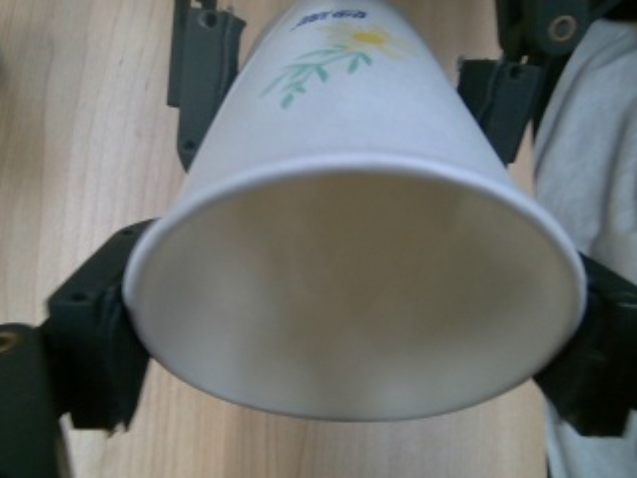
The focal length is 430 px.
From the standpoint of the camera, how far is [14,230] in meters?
0.179

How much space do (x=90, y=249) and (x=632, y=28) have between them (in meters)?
0.348

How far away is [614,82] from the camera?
10.57 inches

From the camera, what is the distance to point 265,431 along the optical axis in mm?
187

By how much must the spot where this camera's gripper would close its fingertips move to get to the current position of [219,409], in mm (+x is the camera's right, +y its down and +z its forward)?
(-44, 68, 72)

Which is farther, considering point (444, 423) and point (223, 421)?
point (444, 423)

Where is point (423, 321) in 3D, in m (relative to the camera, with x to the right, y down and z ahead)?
(0.022, 0.018, 0.095)

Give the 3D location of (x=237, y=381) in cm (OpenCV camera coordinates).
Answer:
(-1.7, 3.0, 8.9)

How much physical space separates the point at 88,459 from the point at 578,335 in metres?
0.183

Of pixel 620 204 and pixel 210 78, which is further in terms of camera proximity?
pixel 620 204

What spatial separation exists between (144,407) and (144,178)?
0.336 feet

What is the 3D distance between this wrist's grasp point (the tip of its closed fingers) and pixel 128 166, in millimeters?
129

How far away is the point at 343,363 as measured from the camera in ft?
0.321

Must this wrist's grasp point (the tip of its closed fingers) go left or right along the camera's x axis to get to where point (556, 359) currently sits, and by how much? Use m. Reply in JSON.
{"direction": "right", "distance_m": 0.042}

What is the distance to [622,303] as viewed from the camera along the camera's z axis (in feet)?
0.231

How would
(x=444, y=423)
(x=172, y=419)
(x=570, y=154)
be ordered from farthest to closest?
(x=570, y=154), (x=444, y=423), (x=172, y=419)

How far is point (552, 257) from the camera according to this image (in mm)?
69

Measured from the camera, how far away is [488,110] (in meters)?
0.088

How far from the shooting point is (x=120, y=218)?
7.49 inches

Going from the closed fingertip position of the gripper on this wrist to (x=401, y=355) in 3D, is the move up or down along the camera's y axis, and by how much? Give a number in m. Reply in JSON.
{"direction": "down", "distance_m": 0.019}

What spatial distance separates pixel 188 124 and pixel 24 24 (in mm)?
181

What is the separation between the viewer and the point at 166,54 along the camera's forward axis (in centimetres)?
21.0

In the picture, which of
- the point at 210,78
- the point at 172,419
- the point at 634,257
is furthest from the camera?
the point at 634,257

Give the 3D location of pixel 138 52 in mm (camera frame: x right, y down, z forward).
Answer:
(-90, -93, 207)

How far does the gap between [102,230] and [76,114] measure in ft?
0.191

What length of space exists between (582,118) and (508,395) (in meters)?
0.169

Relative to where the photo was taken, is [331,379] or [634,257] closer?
[331,379]
